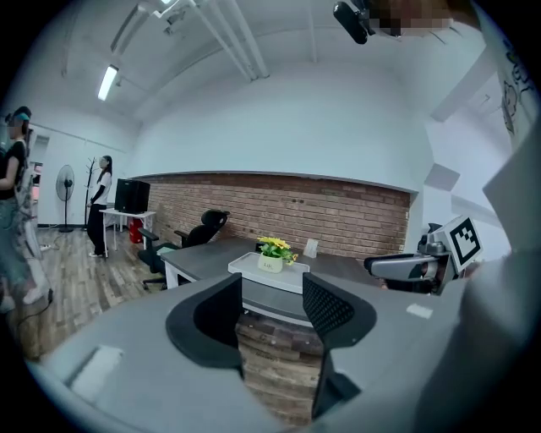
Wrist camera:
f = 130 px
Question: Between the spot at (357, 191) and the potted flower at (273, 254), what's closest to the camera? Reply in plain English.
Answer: The potted flower at (273, 254) is closer to the camera.

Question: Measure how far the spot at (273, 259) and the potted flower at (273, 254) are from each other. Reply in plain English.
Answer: It comes to 2.4 cm.

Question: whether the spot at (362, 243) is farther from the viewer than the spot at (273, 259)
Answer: Yes

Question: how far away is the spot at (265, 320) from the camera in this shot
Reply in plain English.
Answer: It's 102.3 cm away.

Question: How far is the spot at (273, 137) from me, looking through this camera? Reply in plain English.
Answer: Looks like 108.8 cm.

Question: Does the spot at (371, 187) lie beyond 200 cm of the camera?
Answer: No

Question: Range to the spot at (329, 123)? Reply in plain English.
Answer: 95.0 cm or so.

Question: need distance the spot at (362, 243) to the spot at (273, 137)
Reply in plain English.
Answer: Around 125.8 cm, point to point.

